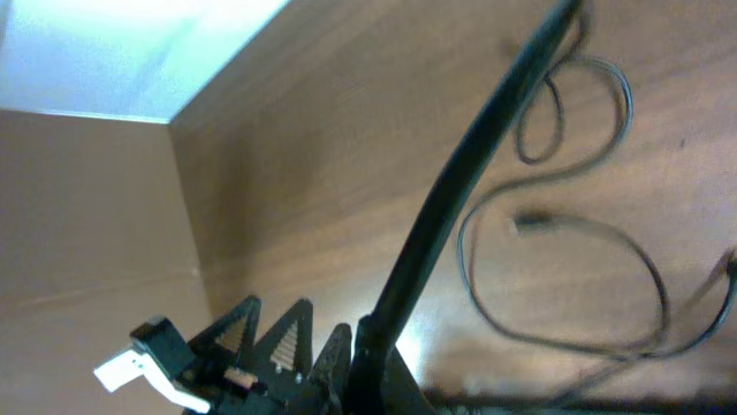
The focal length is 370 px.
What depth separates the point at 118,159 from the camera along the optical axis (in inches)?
35.34

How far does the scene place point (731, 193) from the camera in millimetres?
356

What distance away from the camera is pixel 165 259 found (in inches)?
35.97

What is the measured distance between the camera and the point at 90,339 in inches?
29.40

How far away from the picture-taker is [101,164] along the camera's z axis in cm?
86.8

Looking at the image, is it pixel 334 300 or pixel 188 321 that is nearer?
pixel 334 300

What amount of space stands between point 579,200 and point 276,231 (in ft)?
1.816

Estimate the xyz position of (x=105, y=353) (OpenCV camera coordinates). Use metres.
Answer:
(-0.532, 0.300, 0.758)

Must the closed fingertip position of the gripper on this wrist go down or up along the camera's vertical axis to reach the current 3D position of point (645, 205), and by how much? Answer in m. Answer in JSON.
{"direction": "up", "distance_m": 0.036}

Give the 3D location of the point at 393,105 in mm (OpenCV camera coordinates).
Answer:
(44, -158, 582)

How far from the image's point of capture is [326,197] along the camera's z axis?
2.235 feet

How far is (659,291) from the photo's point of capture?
39.5cm

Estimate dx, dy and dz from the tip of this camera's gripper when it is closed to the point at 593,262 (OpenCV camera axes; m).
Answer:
(0.266, 0.029, 0.337)

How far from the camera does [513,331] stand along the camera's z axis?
49.5cm

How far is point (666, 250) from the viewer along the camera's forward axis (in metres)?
0.389

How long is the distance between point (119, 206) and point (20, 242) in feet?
0.629

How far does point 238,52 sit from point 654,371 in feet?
2.903

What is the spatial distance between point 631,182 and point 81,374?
96.4 cm

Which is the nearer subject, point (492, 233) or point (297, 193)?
point (492, 233)

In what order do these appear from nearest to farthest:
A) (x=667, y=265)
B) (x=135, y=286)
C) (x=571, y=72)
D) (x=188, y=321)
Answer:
(x=667, y=265) → (x=571, y=72) → (x=135, y=286) → (x=188, y=321)

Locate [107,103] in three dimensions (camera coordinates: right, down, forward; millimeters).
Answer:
(-606, -244, 871)

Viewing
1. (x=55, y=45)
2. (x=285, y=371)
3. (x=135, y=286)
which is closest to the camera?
(x=285, y=371)

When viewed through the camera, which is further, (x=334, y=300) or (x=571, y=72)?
(x=334, y=300)

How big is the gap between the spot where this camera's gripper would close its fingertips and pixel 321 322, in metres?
0.652

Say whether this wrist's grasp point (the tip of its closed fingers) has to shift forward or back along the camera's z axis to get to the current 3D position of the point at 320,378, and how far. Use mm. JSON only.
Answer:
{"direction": "back", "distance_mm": 29}

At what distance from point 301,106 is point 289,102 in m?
0.035
